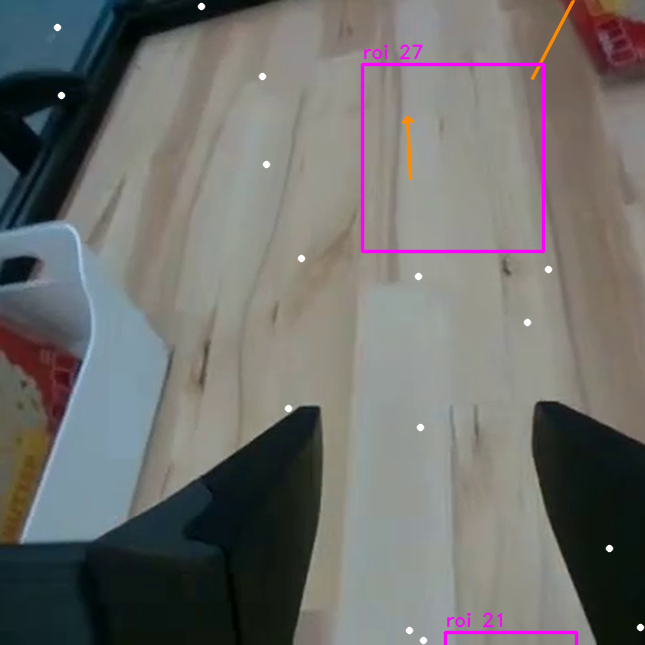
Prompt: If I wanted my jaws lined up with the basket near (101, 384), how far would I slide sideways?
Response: 12.6 centimeters left, approximately.

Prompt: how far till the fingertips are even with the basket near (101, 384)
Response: 12.6 centimeters from the fingertips.

